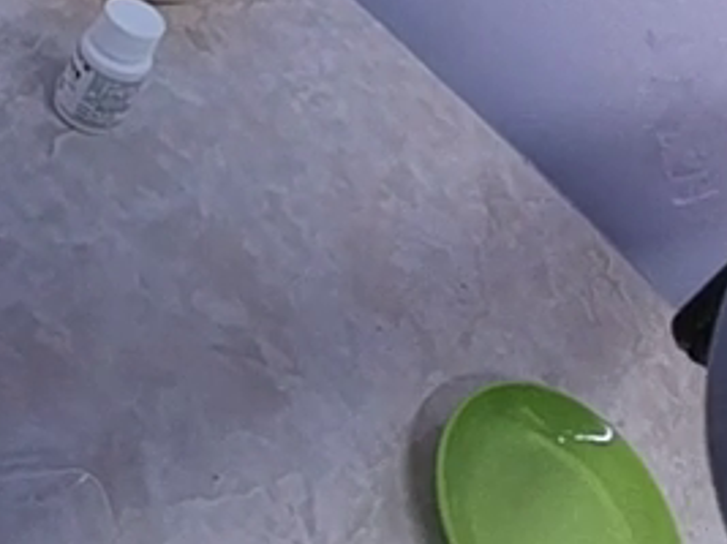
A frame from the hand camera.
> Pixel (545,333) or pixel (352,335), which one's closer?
pixel (352,335)
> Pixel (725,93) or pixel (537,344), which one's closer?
pixel (537,344)
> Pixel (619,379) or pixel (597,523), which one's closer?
pixel (597,523)
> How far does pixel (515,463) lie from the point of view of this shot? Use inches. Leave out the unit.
17.1
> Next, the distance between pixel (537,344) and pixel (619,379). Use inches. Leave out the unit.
2.5
